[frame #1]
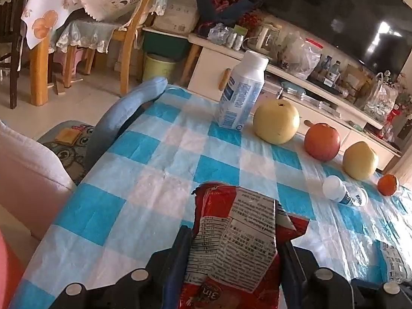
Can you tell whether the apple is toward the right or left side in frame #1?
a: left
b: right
b
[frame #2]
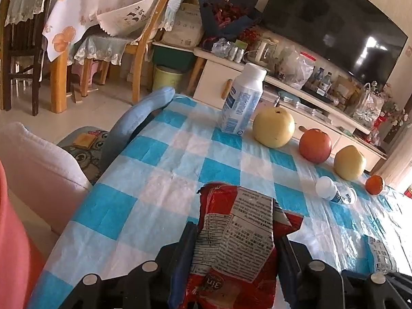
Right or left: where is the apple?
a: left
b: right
b
